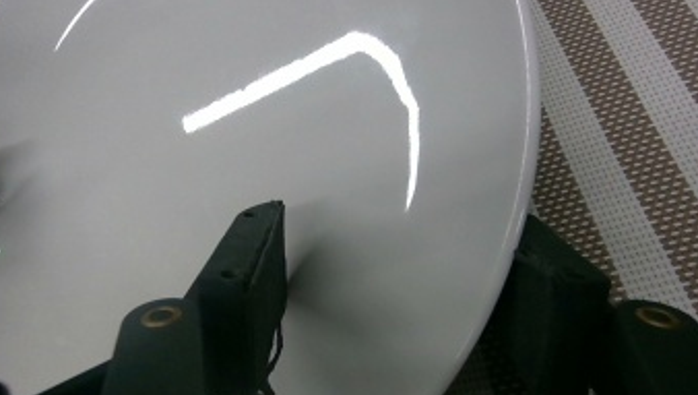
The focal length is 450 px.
distance from camera to the spot at pixel x=319, y=230 (cm)? A rough figure will do.
=> 10
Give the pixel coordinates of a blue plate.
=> Not visible
What's the depth to the spot at pixel x=558, y=342 (cm)? A rough figure will do.
=> 7
Where in the image can you see the plate?
=> x=217, y=83
